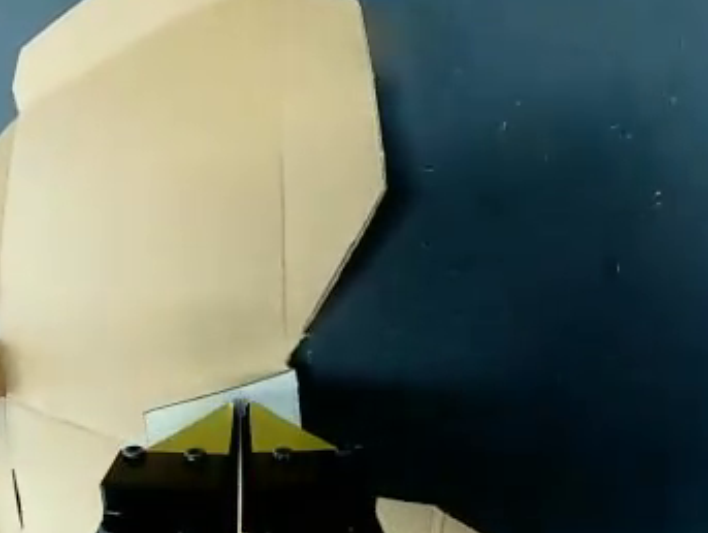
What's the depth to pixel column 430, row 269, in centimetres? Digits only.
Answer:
11.5
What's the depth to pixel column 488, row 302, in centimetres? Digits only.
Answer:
10.9
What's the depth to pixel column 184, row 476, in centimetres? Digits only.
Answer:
7.0
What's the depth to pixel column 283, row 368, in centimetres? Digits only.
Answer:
12.4
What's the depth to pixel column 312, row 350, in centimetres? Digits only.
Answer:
12.4
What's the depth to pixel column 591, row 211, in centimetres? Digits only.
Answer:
10.1
